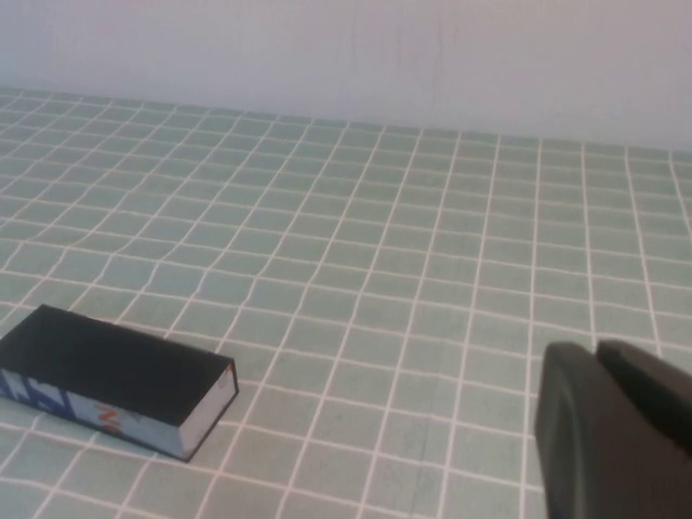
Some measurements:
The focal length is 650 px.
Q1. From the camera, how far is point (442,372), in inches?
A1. 20.4 inches

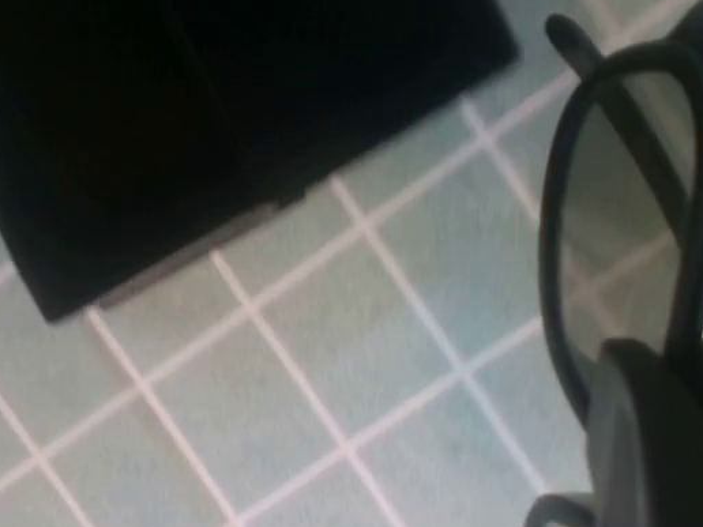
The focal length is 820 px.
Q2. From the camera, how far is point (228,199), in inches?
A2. 8.3 inches

